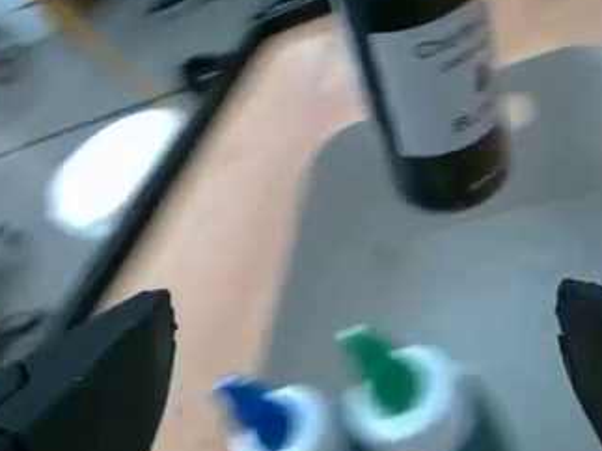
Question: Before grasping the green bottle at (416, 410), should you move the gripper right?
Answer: yes

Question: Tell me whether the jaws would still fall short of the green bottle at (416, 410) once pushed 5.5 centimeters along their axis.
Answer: no

